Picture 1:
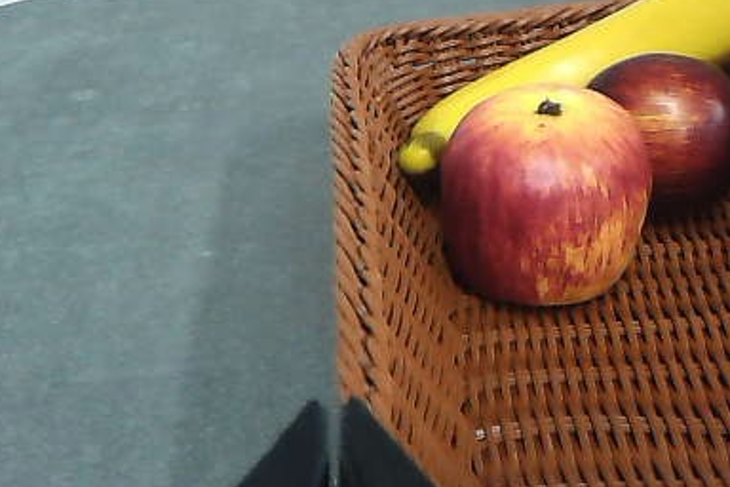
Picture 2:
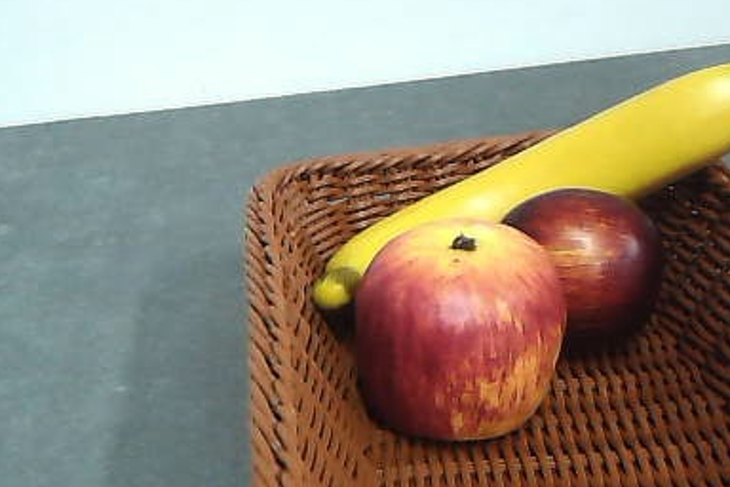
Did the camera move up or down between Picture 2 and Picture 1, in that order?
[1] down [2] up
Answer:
[1]
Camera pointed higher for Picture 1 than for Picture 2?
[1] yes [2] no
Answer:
[2]
